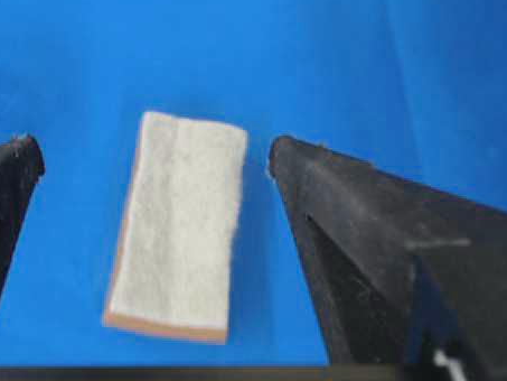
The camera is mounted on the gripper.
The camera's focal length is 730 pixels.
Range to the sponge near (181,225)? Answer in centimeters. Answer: 35.5 centimeters
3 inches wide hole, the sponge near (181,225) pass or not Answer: yes
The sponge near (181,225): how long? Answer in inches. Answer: 4.3 inches
